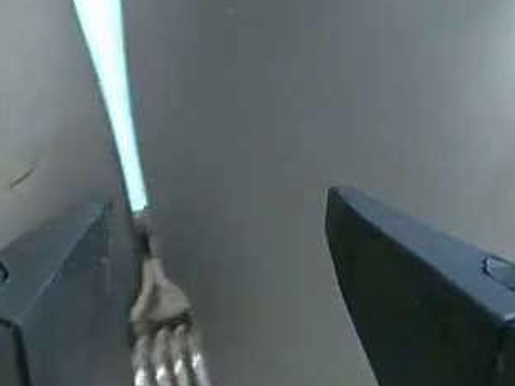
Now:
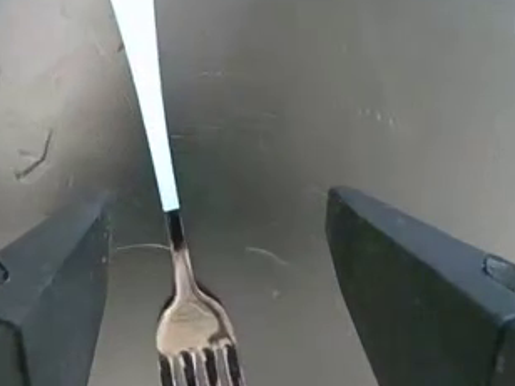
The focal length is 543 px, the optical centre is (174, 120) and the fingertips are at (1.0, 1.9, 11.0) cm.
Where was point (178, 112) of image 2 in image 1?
[144, 132]
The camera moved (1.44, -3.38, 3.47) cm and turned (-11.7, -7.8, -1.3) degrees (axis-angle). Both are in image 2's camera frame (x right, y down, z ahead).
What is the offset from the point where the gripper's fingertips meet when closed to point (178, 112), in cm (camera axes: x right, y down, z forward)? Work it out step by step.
In image 1: (144, 132)
Lens distortion: small
Corrected for the turn = (144, 132) rotated by (11.7, 7.8, 1.3) degrees = (219, 20)
Parallax in y = 20 - 112 = -92 px
Pixels from centre = 20 - 120 = -100 px
Depth = (focal length × move down - pixels from centre × move ahead) / parallax = (543 × (-3.38) - (-100) × 3.47) / (-92) = (-1835.34 - (-347)) / (-92) = -1488.34 / (-92) = 16.2 cm
Right of the camera = (x - centre x) × depth / focal length = (178 - 174) × 16.2 / 543 = 0.1 cm
Down from the camera = (y - centre y) × depth / focal length = (112 - 120) × 16.2 / 543 = -0.2 cm
From the fingertips = (right, down, depth) - fingertips = (0.1, -0.2, 16.2) - (1.0, 1.9, 11.0) = (-0.9, -2.1, 5.2) cm
Between the fingers? no
